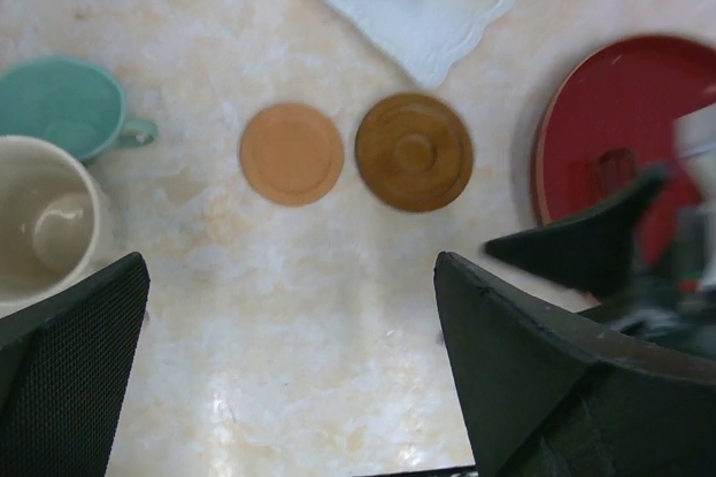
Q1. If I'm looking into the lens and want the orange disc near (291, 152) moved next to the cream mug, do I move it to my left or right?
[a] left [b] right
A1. [b] right

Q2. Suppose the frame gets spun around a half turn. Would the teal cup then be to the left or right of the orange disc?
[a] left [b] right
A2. [b] right

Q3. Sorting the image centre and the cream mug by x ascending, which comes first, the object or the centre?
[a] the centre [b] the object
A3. [b] the object

